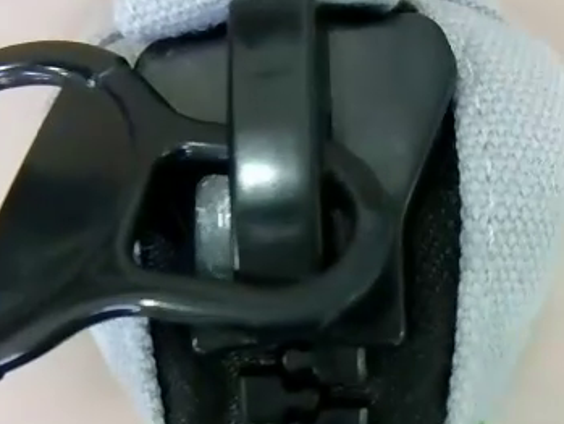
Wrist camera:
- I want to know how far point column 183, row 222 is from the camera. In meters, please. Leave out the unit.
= 0.075
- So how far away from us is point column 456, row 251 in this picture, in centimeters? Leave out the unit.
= 7.6
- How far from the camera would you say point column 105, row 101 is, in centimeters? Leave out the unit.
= 7.8
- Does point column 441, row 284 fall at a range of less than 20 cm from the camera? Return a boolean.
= true
